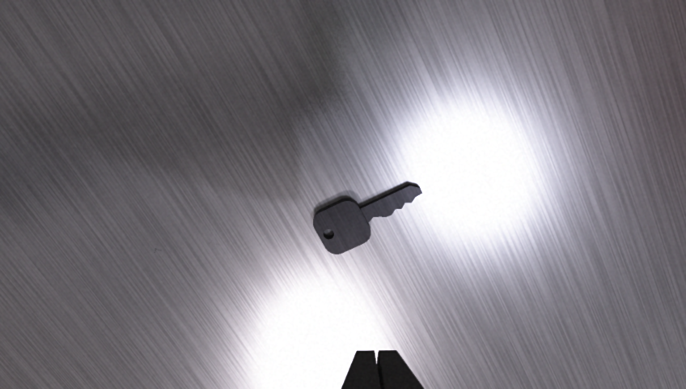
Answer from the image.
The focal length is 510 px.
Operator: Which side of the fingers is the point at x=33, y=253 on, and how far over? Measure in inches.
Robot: left: 4.9
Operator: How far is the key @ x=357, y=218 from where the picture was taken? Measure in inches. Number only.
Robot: 7.3
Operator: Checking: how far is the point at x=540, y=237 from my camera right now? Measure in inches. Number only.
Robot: 7.5
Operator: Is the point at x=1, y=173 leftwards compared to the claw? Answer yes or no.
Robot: Yes.
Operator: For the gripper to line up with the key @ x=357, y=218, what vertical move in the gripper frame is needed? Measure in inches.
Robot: up: 0.3
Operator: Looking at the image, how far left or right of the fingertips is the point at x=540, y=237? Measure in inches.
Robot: right: 2.7
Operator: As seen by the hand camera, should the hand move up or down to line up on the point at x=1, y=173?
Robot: up
